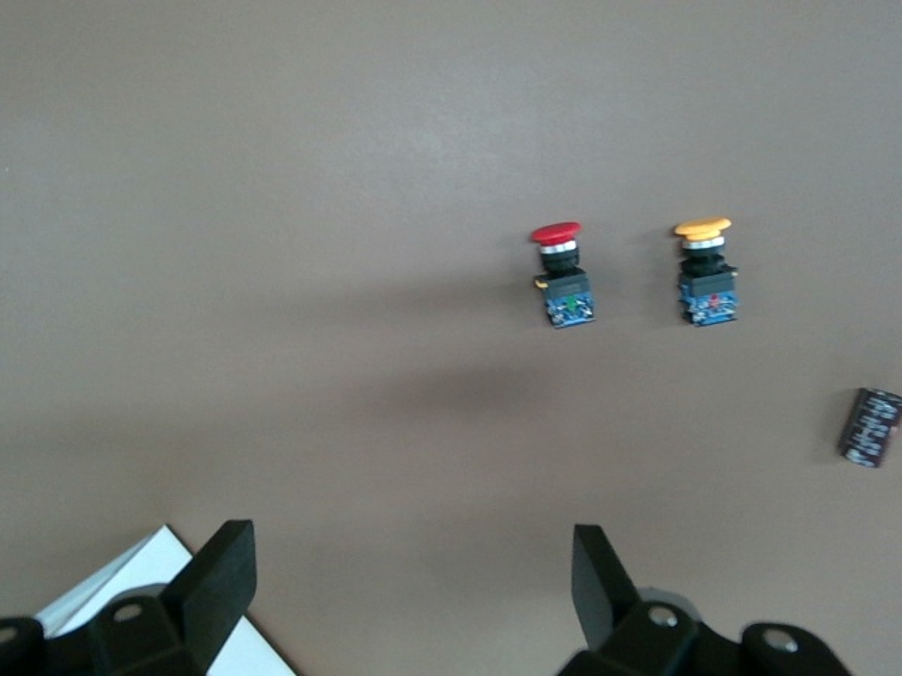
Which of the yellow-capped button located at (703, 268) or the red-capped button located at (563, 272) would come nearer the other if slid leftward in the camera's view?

the yellow-capped button

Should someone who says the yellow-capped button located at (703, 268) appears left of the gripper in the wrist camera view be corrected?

yes

